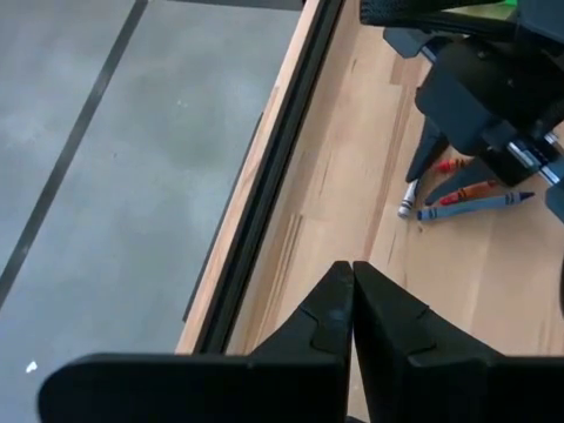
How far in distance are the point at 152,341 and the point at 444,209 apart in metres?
1.24

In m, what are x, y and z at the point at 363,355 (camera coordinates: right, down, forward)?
(0.019, 0.033, 0.085)

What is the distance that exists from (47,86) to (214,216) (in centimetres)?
114.5

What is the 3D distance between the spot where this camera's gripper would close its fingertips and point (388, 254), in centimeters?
21.2

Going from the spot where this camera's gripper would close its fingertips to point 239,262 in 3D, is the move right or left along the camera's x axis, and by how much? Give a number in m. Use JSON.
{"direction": "left", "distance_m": 0.057}

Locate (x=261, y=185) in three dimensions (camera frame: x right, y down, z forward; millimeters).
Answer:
(-18, -24, 348)

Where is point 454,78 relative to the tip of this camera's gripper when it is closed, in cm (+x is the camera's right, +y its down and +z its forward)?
(6.1, -8.4, 6.7)

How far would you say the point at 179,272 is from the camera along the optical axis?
1.36 meters

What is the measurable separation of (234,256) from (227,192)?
1073 mm

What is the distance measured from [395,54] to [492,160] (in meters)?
0.18

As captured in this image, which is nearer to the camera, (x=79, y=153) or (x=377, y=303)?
(x=377, y=303)

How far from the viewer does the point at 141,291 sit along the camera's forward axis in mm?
1382

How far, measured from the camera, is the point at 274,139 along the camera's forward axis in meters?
0.36

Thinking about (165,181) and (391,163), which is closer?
(391,163)

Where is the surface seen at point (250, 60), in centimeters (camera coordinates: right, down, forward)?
(-12.1, -60.2, 153.9)

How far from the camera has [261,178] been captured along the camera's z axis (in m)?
0.35

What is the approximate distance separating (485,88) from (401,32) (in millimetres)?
95

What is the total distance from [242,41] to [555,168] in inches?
61.77

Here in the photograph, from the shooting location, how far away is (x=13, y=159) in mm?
1785

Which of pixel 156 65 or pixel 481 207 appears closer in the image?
pixel 481 207

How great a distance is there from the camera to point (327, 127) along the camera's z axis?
14.22 inches

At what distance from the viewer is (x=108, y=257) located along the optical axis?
146.7 centimetres

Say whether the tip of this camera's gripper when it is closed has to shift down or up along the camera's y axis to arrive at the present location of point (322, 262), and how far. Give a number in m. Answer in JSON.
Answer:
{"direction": "down", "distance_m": 0.024}

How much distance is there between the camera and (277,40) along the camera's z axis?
152.7 centimetres

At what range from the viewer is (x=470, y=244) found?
0.29m

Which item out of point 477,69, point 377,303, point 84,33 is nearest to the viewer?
point 377,303

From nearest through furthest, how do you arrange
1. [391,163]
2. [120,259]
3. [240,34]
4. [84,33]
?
[391,163] < [120,259] < [240,34] < [84,33]
